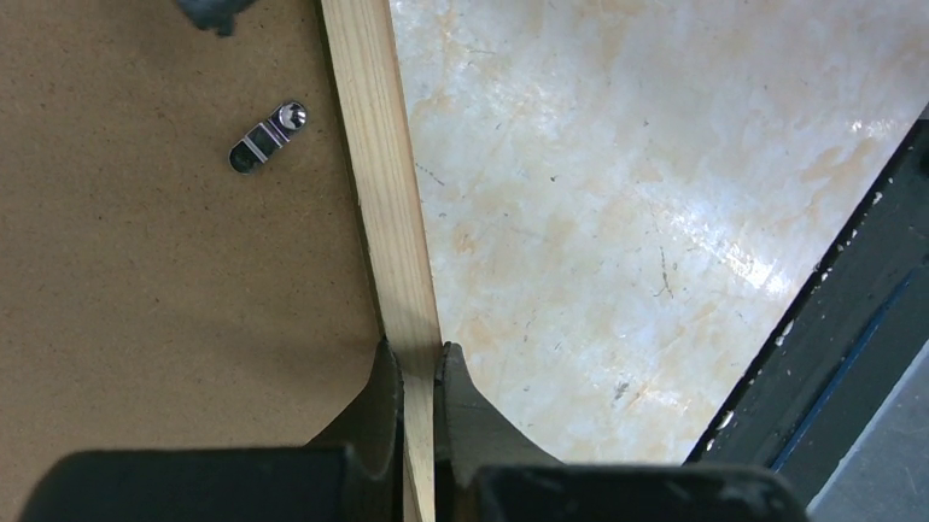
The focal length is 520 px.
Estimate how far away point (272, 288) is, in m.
0.146
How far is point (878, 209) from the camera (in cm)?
30.7
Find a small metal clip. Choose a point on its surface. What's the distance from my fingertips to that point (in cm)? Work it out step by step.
Where the fingertips would meet: at (426, 357), depth ≈ 14.9 cm
Small metal clip: at (269, 135), depth ≈ 13.0 cm
Ahead = object depth − fingertip depth = 13.0 − 14.9 = -1.9 cm
Right of the fingertips ≈ -3.9 cm
Down from the fingertips ≈ -5.8 cm
Total distance = √(ahead² + right² + down²) = √((-1.9)² + (-3.9)² + (-5.8)²) = 7.2 cm
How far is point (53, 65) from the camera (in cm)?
12.1
